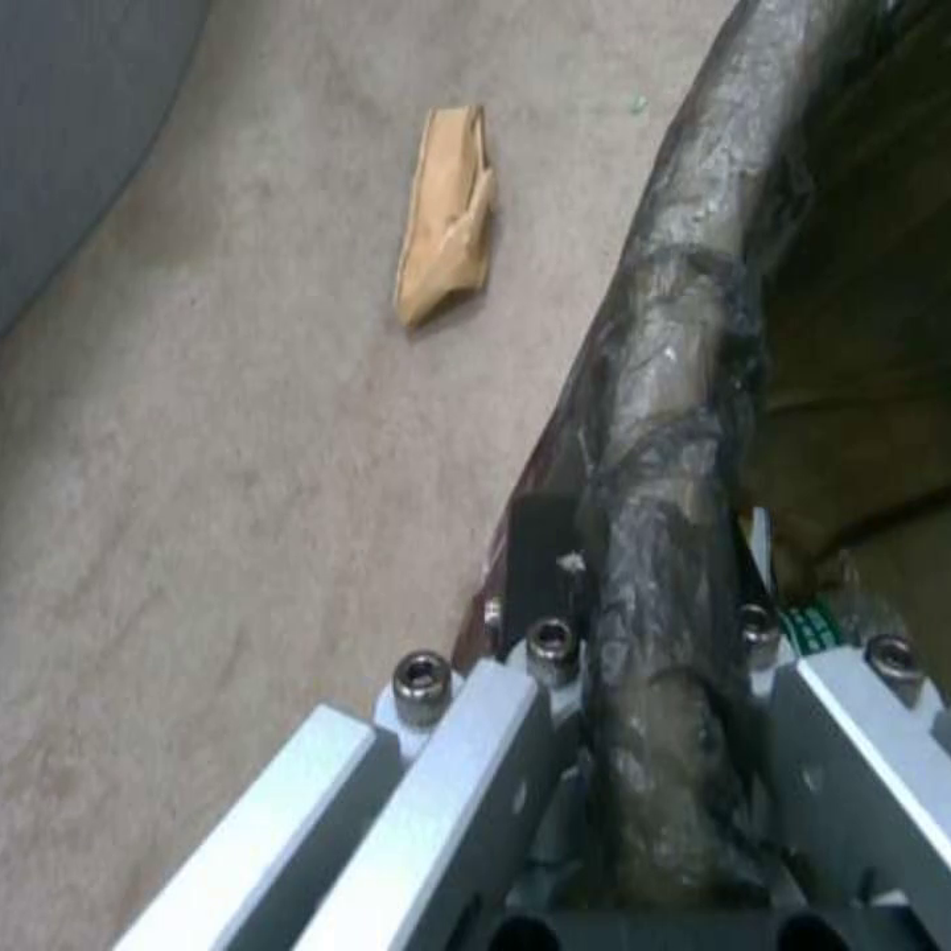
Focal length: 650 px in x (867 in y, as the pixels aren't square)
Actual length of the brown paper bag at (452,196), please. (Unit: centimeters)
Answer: 16.9 centimeters
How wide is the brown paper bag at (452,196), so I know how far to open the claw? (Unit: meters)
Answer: 0.072 meters
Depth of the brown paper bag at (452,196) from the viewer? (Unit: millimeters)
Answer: 587 millimeters
